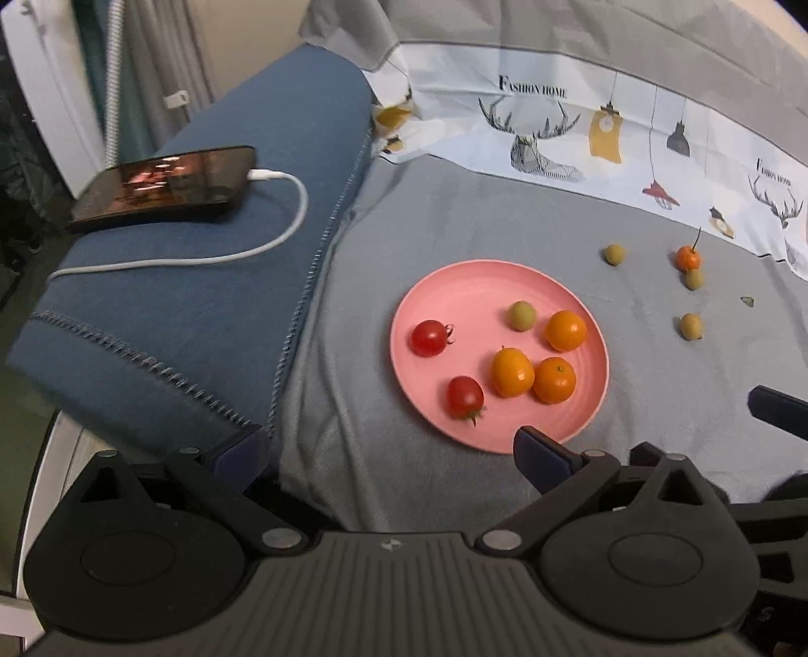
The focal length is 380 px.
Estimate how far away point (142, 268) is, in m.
0.190
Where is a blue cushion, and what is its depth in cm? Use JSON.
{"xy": [158, 359], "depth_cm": 17.5}
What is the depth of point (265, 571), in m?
0.050
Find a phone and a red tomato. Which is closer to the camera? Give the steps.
Phone: at (195, 185), depth: about 21.8 cm
Red tomato: at (464, 393), depth: about 28.4 cm
Comparison: 21.8 < 28.4
Answer: phone
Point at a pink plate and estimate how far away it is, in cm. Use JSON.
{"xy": [469, 295], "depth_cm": 36.0}
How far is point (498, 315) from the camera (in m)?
0.349
